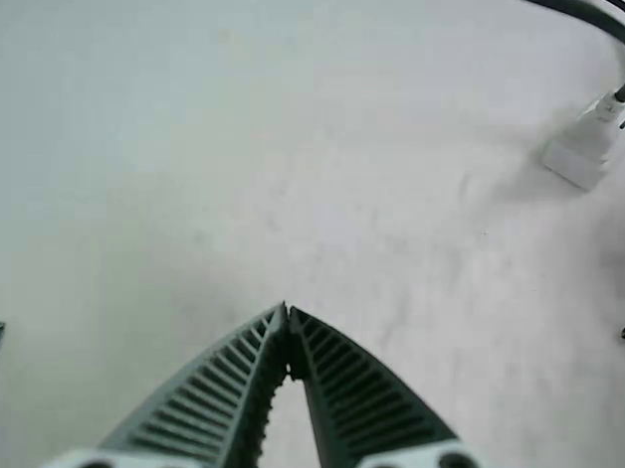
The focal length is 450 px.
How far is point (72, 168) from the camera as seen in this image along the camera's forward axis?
242 millimetres

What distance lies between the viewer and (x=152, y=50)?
10.83 inches

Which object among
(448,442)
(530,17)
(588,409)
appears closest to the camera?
(448,442)

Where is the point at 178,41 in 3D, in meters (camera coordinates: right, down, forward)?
(-0.082, -0.119, 0.277)

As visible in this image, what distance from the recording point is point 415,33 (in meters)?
0.259

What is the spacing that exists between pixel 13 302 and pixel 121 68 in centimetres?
14.7

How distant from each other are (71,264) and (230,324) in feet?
0.284

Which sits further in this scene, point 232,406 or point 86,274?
point 86,274

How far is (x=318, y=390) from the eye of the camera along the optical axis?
94 mm

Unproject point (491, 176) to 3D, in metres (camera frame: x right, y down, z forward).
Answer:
(0.085, -0.028, 0.218)

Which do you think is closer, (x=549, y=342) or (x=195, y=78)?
(x=549, y=342)

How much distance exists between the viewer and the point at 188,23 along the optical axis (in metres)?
0.283

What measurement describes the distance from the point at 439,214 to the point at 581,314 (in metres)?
0.071

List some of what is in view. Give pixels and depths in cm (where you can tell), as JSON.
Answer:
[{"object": "black cord", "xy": [582, 15]}, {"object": "white blocky connector", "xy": [581, 148], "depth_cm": 20.4}]

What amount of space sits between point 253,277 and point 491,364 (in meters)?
0.107

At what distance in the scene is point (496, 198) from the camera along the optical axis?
213 millimetres

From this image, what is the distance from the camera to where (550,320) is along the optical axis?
0.623 feet

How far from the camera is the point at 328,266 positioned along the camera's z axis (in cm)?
20.7
